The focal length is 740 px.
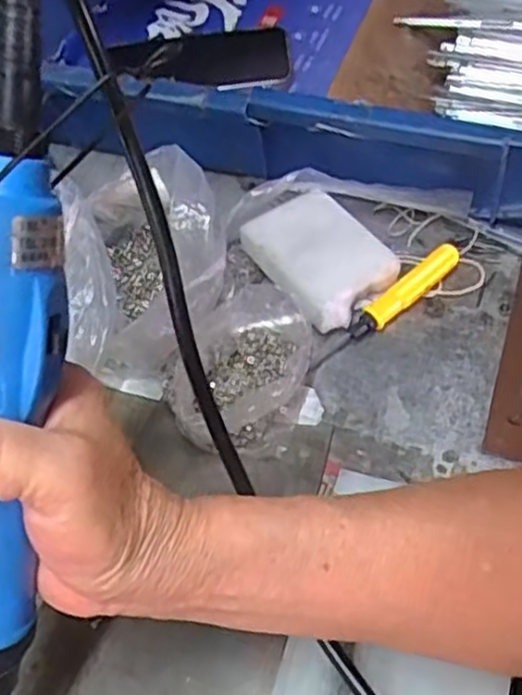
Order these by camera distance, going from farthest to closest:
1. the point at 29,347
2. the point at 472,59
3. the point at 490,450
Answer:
the point at 472,59
the point at 490,450
the point at 29,347

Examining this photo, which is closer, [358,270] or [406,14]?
[358,270]

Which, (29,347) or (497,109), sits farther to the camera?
(497,109)

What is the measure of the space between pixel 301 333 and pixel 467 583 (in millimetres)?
184

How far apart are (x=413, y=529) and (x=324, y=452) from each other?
0.12 metres

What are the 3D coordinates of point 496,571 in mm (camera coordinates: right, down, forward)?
(85, 81, 263)

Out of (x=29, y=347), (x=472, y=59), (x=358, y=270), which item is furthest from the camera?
(x=472, y=59)

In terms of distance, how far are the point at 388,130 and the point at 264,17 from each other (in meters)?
0.24

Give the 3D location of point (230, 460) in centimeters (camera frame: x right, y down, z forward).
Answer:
(-1.2, 4.6, 30.5)

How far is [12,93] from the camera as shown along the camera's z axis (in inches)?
8.18

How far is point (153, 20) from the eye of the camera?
606 mm

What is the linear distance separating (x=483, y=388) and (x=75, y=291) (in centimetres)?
22.4

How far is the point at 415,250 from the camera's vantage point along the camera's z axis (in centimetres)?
44.6

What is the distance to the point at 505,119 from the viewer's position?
0.44m

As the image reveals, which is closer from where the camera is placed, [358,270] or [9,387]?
[9,387]

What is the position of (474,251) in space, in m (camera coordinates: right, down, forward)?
(0.129, -0.058, 0.441)

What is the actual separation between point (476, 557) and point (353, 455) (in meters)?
0.12

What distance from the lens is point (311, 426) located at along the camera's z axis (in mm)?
388

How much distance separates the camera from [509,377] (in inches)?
15.23

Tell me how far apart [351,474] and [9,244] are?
0.21 m

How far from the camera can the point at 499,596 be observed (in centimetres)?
26.5

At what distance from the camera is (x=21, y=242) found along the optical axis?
8.38 inches

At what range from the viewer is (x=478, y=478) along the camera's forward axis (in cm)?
28.9
